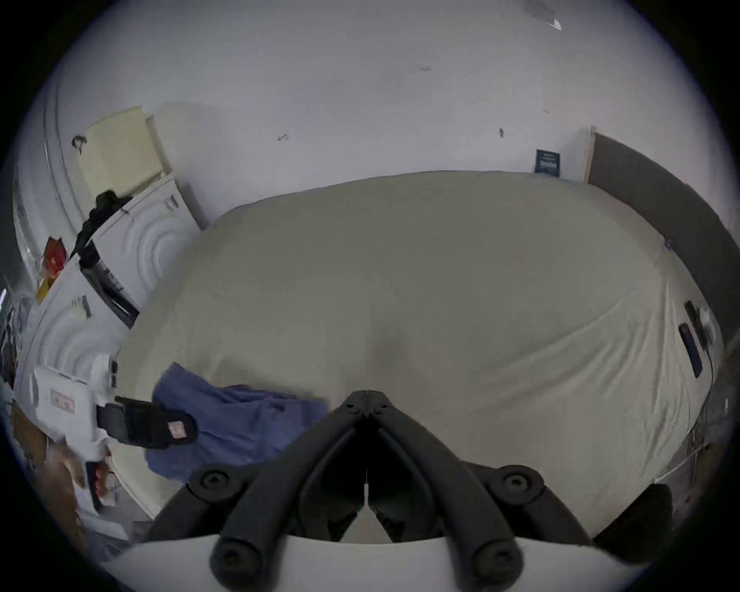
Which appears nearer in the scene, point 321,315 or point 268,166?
point 321,315

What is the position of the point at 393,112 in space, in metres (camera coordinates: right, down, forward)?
(0.094, -0.752, 0.685)

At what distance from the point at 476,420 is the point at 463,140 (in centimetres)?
103.2

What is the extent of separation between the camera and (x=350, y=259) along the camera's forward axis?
436mm

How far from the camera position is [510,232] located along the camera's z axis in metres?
0.43

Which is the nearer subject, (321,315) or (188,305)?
(321,315)

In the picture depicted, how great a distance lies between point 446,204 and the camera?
0.56m

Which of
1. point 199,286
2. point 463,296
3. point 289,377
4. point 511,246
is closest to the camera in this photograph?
point 289,377

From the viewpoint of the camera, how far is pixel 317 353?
297 mm

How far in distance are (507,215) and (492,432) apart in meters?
0.52

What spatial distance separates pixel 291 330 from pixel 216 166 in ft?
3.48

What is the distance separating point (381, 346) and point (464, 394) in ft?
0.41

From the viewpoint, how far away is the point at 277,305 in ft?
1.24

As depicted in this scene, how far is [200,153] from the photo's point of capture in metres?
0.72

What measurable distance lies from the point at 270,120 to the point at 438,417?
1130 millimetres

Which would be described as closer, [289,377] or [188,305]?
[289,377]

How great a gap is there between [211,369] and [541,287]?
588 mm

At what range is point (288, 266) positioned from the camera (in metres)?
0.46

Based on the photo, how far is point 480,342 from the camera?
0.27m

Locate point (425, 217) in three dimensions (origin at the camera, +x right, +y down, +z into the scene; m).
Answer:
(0.138, -0.198, 0.517)

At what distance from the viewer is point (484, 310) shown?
0.30 metres

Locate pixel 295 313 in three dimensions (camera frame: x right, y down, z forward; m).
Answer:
(-0.126, 0.028, 0.357)

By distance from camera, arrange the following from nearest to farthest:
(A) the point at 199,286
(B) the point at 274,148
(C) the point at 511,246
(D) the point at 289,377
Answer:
(D) the point at 289,377, (C) the point at 511,246, (A) the point at 199,286, (B) the point at 274,148
